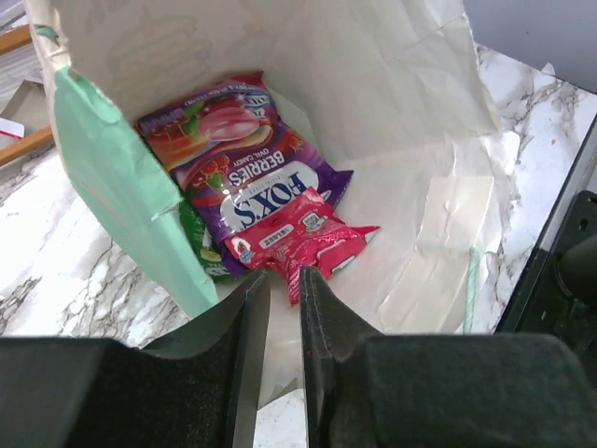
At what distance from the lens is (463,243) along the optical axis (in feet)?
0.600

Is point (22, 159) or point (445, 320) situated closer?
point (445, 320)

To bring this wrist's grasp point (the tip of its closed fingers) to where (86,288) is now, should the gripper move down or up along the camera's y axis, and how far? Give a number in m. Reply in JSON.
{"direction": "down", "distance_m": 0.038}

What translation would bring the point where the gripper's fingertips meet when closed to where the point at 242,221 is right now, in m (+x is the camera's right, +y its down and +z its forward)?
(-0.039, -0.024, 0.132)

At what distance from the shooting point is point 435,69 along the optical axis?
20.7cm

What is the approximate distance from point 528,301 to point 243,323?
34.0 cm

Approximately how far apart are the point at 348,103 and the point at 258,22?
3.50 inches

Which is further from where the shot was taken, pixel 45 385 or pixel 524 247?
pixel 524 247

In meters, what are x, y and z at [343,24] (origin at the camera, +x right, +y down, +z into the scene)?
(0.028, -0.135, 0.239)

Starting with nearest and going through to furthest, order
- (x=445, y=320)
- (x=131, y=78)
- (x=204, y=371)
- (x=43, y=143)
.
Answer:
(x=204, y=371), (x=445, y=320), (x=131, y=78), (x=43, y=143)

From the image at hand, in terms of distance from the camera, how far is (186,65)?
280 millimetres

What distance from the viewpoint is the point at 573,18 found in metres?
0.452

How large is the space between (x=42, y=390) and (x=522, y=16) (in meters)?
0.616

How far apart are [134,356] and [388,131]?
255 millimetres

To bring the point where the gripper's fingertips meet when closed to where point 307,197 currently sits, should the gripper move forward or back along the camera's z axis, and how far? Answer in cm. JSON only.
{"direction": "forward", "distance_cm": 14.5}

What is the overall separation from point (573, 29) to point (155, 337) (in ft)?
1.984

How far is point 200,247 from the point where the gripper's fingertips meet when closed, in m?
0.153

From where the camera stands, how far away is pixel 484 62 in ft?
1.548

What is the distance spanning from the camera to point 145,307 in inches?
13.14

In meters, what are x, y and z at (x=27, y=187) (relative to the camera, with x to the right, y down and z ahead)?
(-0.292, -0.044, 0.384)

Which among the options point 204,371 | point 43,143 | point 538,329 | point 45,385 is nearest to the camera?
point 45,385

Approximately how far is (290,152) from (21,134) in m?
0.303

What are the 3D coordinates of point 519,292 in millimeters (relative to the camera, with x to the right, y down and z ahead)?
(206, 60, 345)

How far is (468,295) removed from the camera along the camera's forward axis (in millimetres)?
176

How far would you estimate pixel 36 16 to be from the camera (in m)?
0.121

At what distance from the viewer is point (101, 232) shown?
1.194 feet

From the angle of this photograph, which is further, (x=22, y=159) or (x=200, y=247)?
(x=22, y=159)
